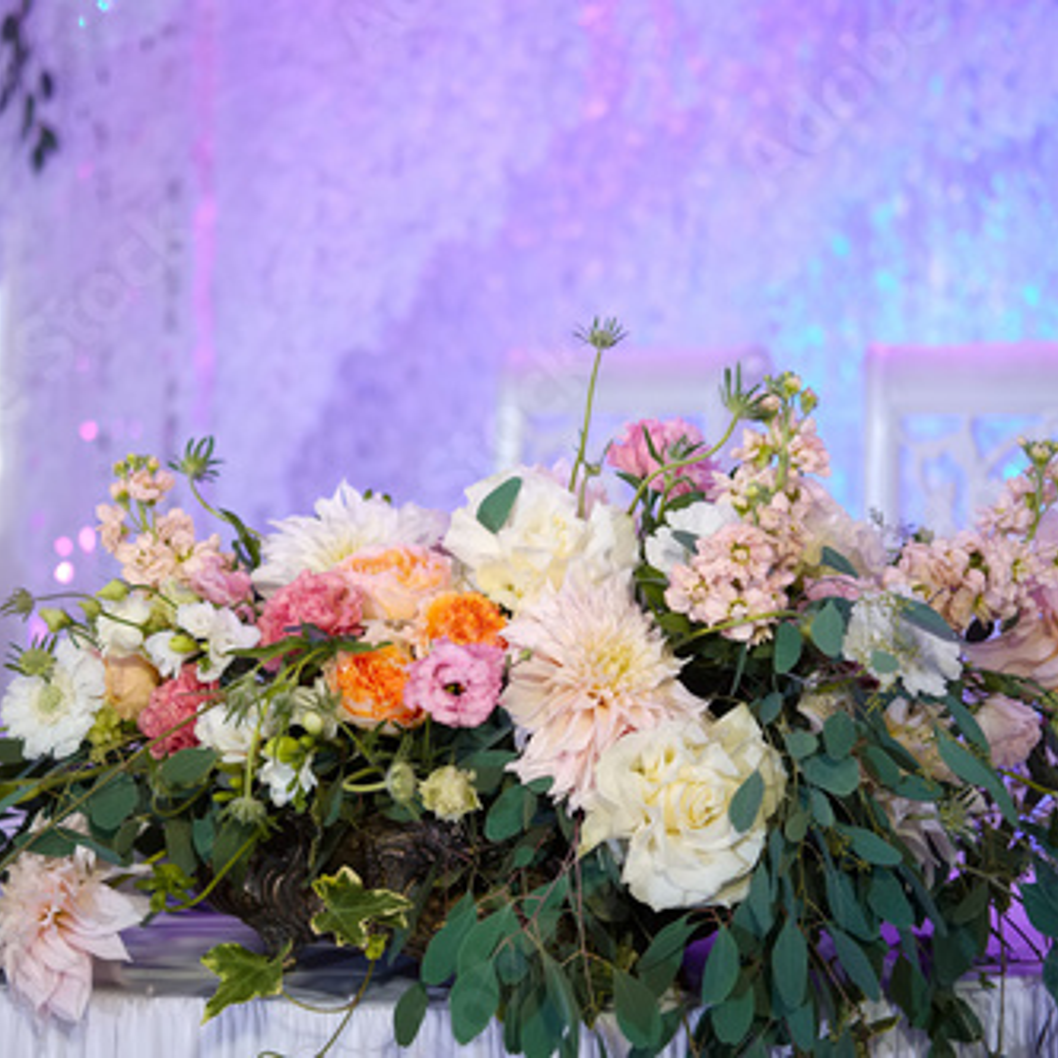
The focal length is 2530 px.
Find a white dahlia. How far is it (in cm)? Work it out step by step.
Pixel: (589, 681)
Opposite edges: (554, 795), (621, 583)
Apparent size = sqrt((621 - 554)^2 + (795 - 583)^2) = 222 px
True size ≈ 13.8 cm
Depth = focal length * true size / apparent size = 2530 * 13.8 / 222 = 157.3 cm
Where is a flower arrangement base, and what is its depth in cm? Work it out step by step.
Pixel: (363, 856)
Opposite edges: (208, 897), (474, 856)
Apparent size = sqrt((474 - 208)^2 + (897 - 856)^2) = 269 px
True size ≈ 17.5 cm
Depth = focal length * true size / apparent size = 2530 * 17.5 / 269 = 164.6 cm
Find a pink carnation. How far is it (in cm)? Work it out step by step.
Pixel: (665, 452)
Opposite edges: (614, 443), (716, 468)
Apparent size = sqrt((716 - 614)^2 + (468 - 443)^2) = 105 px
True size ≈ 7.2 cm
Depth = focal length * true size / apparent size = 2530 * 7.2 / 105 = 173.5 cm
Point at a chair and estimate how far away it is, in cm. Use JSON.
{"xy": [1040, 398], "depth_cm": 321.3}
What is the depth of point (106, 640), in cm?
169.6
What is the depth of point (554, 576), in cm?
163.2
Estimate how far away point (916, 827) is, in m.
1.602
